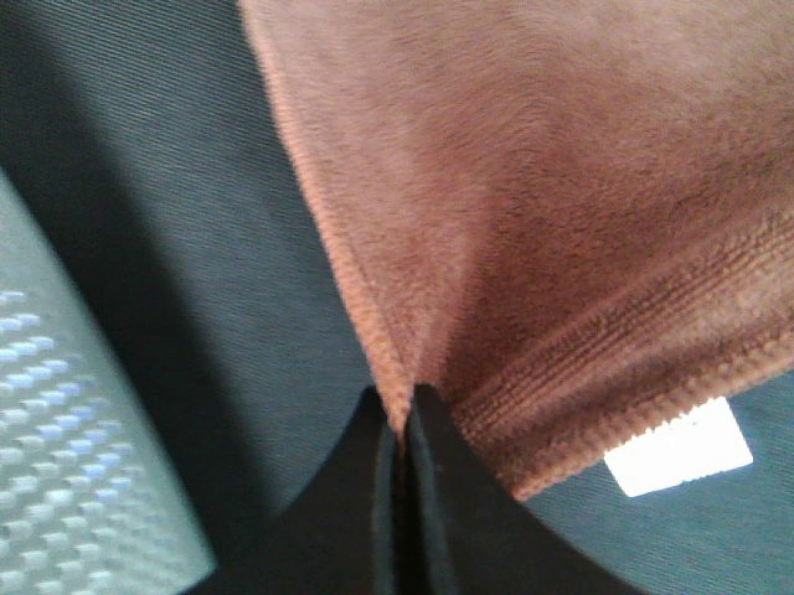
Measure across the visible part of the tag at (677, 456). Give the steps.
Physical size ≈ 5.5 cm
Edge pixels: (618, 485), (739, 427)
Size in the image = √((739 - 618)² + (485 - 427)²) = 134 px
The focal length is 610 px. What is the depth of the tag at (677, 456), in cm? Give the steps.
Distance = focal length · physical size / size in the image = 610 · 5.5 / 134 = 25.0 cm
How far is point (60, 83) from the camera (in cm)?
26.9
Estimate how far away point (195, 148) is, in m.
0.267
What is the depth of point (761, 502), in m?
0.260
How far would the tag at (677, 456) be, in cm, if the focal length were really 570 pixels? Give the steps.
Distance = focal length · physical size / size in the image = 570 · 5.5 / 134 = 23.4 cm
